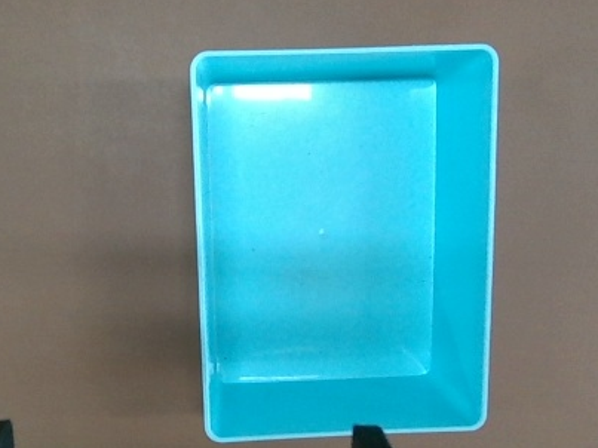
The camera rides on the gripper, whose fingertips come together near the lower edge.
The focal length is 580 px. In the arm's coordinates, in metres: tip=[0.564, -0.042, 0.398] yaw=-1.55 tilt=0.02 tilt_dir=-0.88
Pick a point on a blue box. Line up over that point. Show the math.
Blue box: pixel (346, 160)
Where the gripper would land: (204, 263)
Gap right in the picture: about 0.137 m
Gap up in the picture: about 0.083 m
Picture right, in the arm's axes = (cos(yaw), sin(yaw)) = (cos(-1.55), sin(-1.55)) = (0.021, -1.000)
Picture up, in the arm's axes = (-sin(yaw), cos(yaw)) = (1.000, 0.021)
Move = gap right * picture right + gap up * picture up = 0.137 * (0.021, -1.000) + 0.083 * (1.000, 0.021) = (0.086, -0.135) m
Target = tip + move = (0.564, -0.042) + (0.086, -0.135) = (0.650, -0.177) m
Distance to move = sqrt(0.086^2 + (-0.135)^2) = 0.160 m
Already lined up (within 0.02 m)? 0.160 >= 0.02, so no
